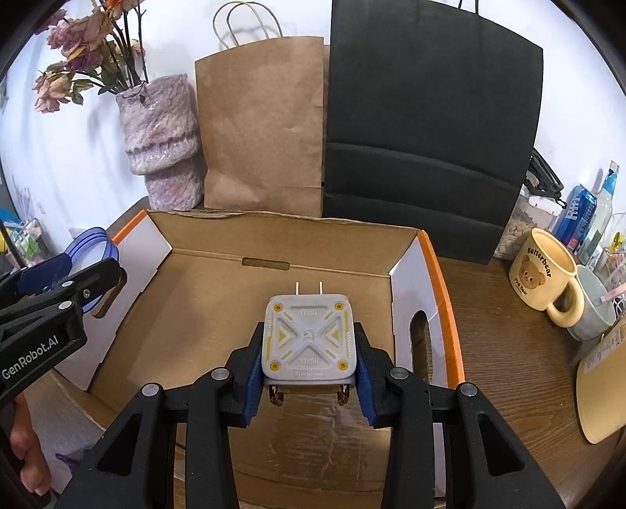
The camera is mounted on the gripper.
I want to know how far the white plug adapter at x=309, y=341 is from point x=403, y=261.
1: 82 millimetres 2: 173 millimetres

2

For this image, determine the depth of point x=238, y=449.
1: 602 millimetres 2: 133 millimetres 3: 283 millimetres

2

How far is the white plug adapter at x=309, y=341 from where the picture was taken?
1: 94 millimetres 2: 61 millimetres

1

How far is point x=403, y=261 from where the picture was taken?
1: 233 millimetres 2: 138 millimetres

1

